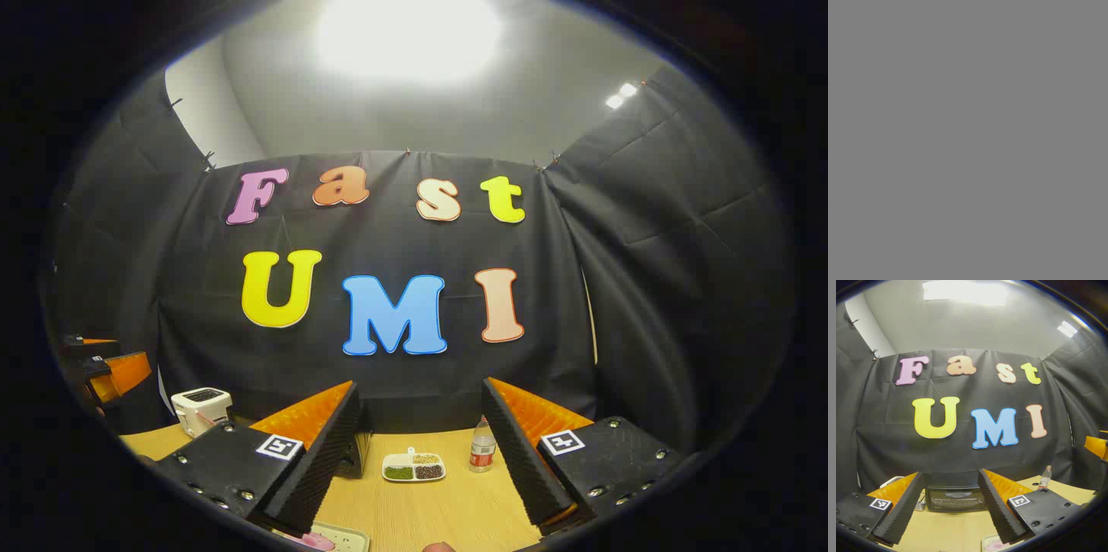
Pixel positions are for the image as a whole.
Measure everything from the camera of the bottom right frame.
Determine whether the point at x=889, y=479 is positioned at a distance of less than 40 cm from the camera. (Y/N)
N

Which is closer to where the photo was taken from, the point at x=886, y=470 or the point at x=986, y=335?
the point at x=886, y=470

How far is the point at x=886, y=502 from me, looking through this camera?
approx. 5 cm

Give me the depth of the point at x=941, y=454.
approx. 78 cm

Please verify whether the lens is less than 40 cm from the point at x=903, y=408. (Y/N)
N

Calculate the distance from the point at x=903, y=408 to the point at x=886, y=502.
approx. 90 cm

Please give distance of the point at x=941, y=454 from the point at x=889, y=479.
approx. 50 cm

